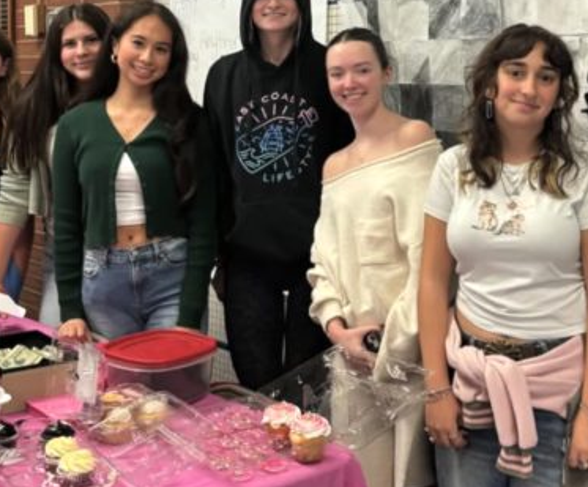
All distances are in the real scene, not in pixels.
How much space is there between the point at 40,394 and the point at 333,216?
0.73 m

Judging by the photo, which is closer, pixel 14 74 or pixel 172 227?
pixel 172 227

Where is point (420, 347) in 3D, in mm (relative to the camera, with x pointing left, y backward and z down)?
(-262, -1953, 216)

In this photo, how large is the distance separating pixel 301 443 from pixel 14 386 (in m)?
0.57

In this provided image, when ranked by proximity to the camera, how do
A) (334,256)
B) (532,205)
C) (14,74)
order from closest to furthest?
(532,205), (334,256), (14,74)

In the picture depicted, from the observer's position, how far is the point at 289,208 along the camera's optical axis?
231cm

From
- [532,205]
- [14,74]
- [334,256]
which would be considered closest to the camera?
[532,205]

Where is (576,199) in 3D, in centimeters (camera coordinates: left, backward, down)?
(-52, -171, -8)

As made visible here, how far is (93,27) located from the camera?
2553 millimetres

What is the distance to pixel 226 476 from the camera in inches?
57.1

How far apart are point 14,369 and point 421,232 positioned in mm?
860

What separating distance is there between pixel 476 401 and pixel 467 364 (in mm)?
72

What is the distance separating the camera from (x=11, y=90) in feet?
8.66

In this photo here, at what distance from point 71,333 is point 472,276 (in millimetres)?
890

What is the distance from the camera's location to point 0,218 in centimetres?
250

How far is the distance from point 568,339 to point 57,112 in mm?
1533

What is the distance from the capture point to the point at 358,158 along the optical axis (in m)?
2.10

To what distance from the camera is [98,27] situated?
257 centimetres

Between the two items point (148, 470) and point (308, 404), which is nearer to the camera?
point (148, 470)

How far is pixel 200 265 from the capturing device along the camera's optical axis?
2.26m

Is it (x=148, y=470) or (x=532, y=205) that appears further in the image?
(x=532, y=205)

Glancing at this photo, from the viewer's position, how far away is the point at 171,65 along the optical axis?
7.43ft

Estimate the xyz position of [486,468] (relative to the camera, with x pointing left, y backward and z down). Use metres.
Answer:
(-0.37, -1.84, 0.44)
